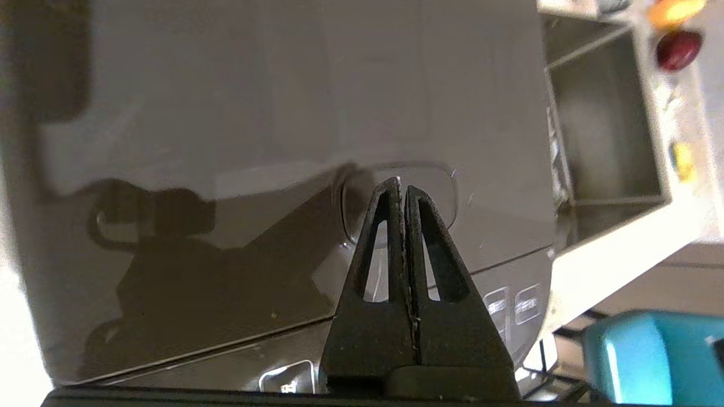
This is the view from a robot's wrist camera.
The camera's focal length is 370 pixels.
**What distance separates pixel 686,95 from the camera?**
approx. 83.2 centimeters

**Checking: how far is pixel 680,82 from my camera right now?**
approx. 82.8 centimeters

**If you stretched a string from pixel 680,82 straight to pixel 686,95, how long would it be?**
approx. 3.4 centimeters

